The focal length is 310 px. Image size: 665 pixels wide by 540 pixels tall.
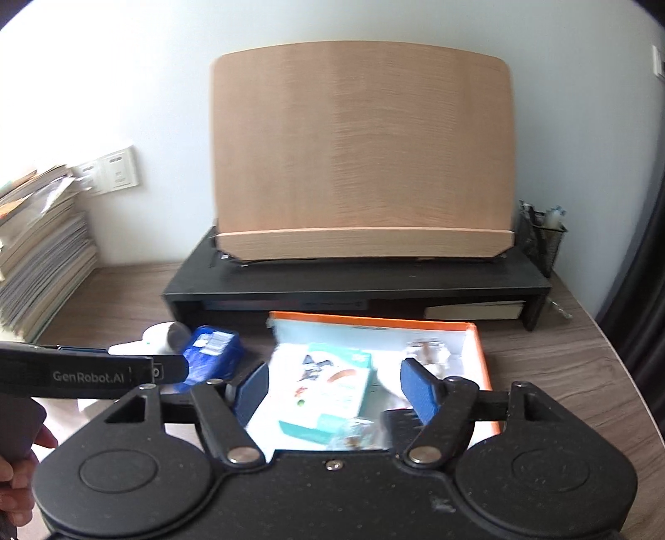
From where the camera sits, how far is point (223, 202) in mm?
368

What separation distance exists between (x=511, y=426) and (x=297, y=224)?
34.8cm

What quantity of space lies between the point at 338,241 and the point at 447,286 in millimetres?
140

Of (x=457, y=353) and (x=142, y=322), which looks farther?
(x=142, y=322)

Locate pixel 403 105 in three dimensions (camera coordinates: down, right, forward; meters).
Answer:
(-0.223, 0.082, 0.317)

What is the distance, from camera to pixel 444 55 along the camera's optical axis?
0.286 m

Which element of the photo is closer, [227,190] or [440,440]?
[440,440]

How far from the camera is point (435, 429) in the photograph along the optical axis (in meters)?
0.065

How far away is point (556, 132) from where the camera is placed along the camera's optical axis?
39.7 cm

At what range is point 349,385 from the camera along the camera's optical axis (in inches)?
11.19

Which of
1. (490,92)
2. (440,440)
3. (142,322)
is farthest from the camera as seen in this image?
(142,322)

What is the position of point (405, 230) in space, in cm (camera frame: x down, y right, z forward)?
(-7.3, 8.5, 36.2)

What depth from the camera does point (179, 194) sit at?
1.622ft

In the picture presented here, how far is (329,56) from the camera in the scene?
11.66 inches

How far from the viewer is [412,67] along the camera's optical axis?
0.974 feet

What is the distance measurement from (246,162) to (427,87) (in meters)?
0.243

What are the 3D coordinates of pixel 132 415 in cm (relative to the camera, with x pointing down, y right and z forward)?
(3.6, -5.8, 7.0)

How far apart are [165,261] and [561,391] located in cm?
71.4

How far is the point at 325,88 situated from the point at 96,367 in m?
0.359

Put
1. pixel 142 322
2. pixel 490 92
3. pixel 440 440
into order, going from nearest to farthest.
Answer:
pixel 440 440 → pixel 490 92 → pixel 142 322

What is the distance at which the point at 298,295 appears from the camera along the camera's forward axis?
344 mm

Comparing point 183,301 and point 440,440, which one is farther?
point 183,301

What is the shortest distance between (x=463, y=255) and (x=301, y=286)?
0.673 feet
